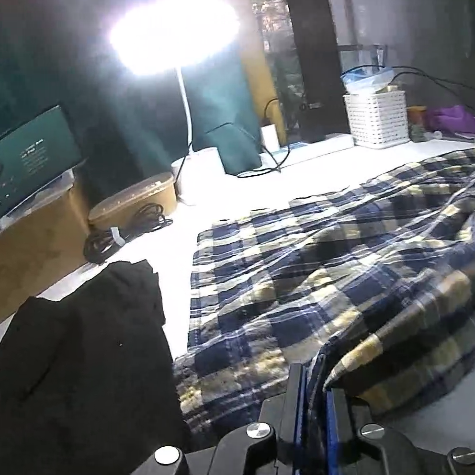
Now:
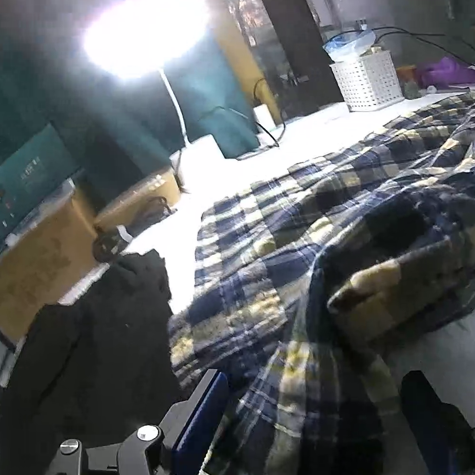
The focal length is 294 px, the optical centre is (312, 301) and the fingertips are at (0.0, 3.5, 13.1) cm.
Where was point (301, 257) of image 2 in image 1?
[305, 317]
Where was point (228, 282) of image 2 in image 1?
[234, 336]
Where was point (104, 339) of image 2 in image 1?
[93, 349]
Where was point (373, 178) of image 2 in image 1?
[373, 232]
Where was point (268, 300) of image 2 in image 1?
[273, 360]
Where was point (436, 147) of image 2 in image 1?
[436, 206]
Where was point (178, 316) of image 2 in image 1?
[183, 363]
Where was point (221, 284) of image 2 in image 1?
[227, 336]
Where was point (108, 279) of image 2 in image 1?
[101, 287]
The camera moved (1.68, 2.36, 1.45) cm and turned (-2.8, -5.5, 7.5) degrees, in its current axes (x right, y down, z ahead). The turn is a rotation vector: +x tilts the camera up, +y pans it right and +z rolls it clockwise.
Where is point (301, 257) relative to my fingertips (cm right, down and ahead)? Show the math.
Match in image 1: (305, 317)
Lens distortion: small
Without the rotation = (305, 317) rotated by (2.8, 5.5, -7.5) degrees = (334, 302)
Parallax in y = 302 - 257 = 45 px
Pixels from centre = 302 - 301 = 1 px
Depth = (focal length * move down - pixels from centre * move ahead) / parallax = (294 * 2.36 - 1 * 1.45) / 45 = (693.84 - 1.45) / 45 = 692.39 / 45 = 15.4 cm
Right of the camera = (x - centre x) * depth / focal length = (301 - 312) * 15.4 / 294 = -0.6 cm
Down from the camera = (y - centre y) * depth / focal length = (257 - 301) * 15.4 / 294 = -2.3 cm
Offset = (right, down, depth) - fingertips = (-0.6, -2.3, 15.4) - (0.0, 3.5, 13.1) = (-0.6, -5.8, 2.3) cm
Would the fingertips close on that exact spot? no
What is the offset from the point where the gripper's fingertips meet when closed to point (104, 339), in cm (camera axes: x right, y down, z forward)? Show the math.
Match in image 1: (93, 349)
Lens distortion: too large to triangulate
Depth: about 20.1 cm
Right of the camera: about -17.6 cm
Down from the camera: about 3.2 cm
Offset = (right, down, depth) - fingertips = (-17.6, 3.2, 20.1) - (0.0, 3.5, 13.1) = (-17.6, -0.3, 7.0) cm
Would the fingertips close on that exact spot? no
